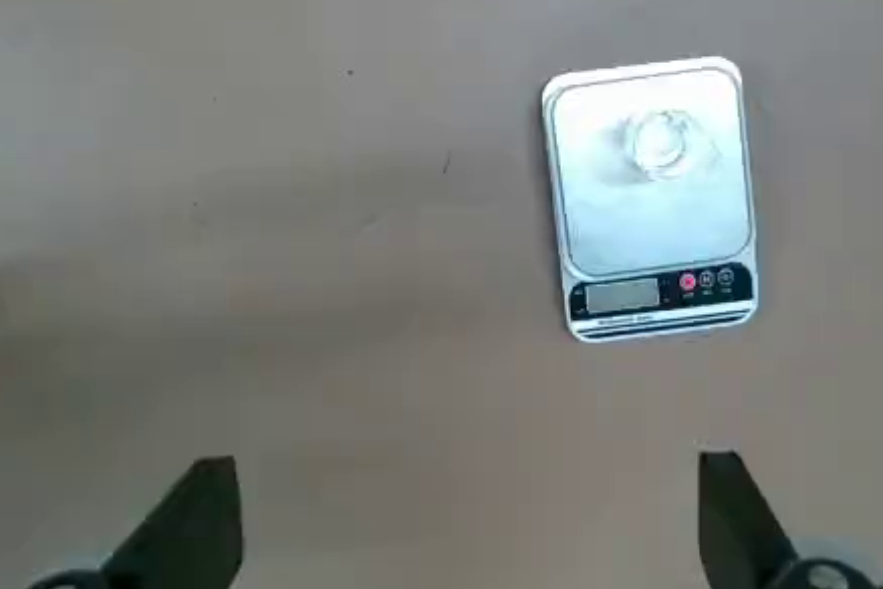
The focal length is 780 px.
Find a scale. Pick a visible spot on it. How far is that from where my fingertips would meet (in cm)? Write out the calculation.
Where the fingertips would meet: pixel (475, 458), depth ≈ 15.6 cm
Scale: pixel (648, 146), depth ≈ 55.9 cm
Forward = object depth - fingertip depth = 55.9 - 15.6 = 40.3 cm
Right of the fingertips ≈ 10.1 cm
Down from the fingertips ≈ -8.2 cm
Total distance = √(forward² + right² + down²) = √(40.3² + 10.1² + (-8.2)²) = 42.3 cm
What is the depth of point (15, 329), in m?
0.598
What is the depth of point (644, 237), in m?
0.574
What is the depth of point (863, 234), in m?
0.608
